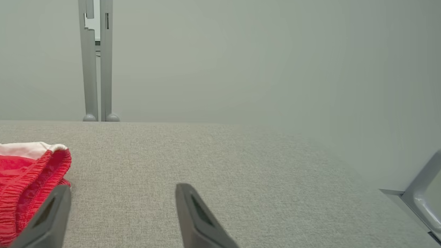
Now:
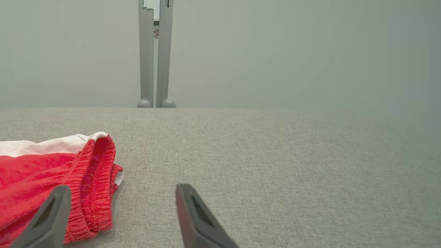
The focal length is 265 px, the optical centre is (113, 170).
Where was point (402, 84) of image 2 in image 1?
[310, 102]
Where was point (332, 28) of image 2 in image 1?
[250, 54]
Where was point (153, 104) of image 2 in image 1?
[98, 119]
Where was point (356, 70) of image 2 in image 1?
[272, 90]
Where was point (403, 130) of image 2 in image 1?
[303, 140]
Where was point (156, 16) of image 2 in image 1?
[97, 37]
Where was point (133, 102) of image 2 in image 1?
[77, 116]
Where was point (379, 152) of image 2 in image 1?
[281, 159]
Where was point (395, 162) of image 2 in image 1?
[294, 167]
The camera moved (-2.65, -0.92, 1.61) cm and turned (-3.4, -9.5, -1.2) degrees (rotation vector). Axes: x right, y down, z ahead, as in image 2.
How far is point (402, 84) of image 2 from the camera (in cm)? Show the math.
Same point in image 1: (310, 102)
Lens distortion: too large to triangulate
Estimated depth ≈ 61.2 cm
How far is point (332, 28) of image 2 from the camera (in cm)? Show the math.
Same point in image 1: (250, 54)
Lens distortion: too large to triangulate
Estimated depth ≈ 57.6 cm
